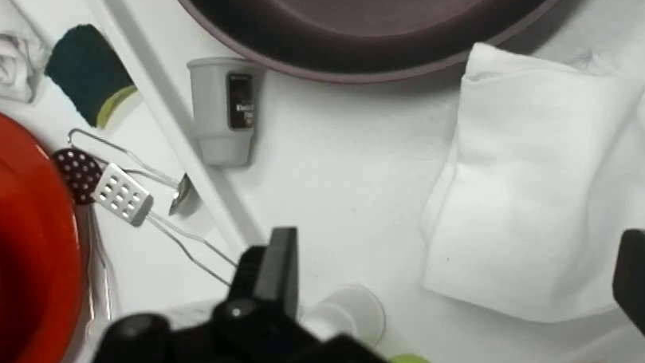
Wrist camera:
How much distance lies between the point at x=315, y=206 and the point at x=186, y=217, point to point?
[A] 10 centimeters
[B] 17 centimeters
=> A
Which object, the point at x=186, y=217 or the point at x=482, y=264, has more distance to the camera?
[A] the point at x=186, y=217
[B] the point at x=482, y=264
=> A
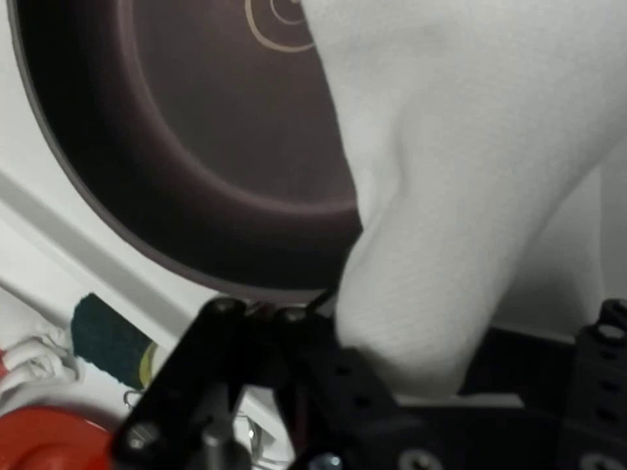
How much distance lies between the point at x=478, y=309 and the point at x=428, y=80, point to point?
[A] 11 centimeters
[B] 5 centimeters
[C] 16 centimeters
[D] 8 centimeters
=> B
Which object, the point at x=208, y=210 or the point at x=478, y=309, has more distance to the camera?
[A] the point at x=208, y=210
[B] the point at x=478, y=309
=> A
